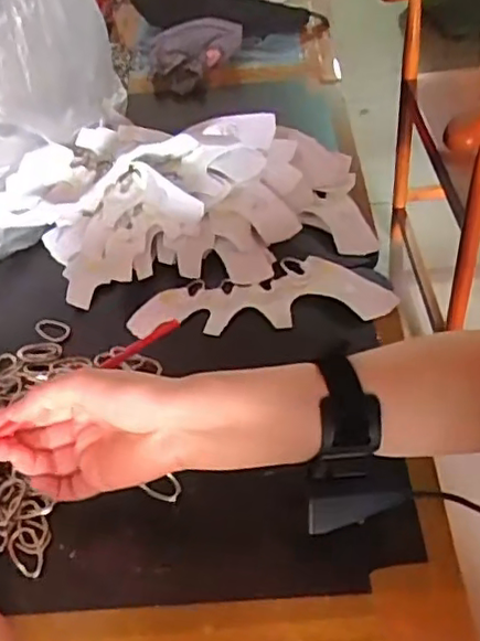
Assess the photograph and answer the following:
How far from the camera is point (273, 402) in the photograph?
0.393 meters

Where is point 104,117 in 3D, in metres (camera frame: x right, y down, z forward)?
(-0.144, -0.216, 0.709)

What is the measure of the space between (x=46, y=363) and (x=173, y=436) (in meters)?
0.211

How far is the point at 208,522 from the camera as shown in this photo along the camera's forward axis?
1.546ft

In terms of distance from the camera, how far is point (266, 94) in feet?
2.917

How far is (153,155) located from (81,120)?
97mm

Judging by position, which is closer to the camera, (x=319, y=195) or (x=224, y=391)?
(x=224, y=391)

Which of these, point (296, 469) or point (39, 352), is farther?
point (39, 352)

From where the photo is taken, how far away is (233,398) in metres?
0.392

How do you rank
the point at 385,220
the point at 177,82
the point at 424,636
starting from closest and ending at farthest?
the point at 424,636, the point at 177,82, the point at 385,220

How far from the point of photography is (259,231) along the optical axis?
24.86 inches

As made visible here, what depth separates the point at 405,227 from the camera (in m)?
1.670

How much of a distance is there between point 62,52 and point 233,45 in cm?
34.1

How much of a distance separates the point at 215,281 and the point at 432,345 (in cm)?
25.1

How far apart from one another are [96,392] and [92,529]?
12.1 cm

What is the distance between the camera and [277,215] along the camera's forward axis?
2.090 feet

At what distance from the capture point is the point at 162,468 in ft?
1.298

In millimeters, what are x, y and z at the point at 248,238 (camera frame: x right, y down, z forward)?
(8, -77, 628)

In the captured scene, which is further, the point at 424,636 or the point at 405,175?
the point at 405,175

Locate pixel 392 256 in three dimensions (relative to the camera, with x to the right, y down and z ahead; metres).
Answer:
(0.387, -0.163, 1.681)

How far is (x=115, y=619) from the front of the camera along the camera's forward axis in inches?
16.37

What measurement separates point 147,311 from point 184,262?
0.065 m

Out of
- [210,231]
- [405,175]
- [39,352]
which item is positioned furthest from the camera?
[405,175]
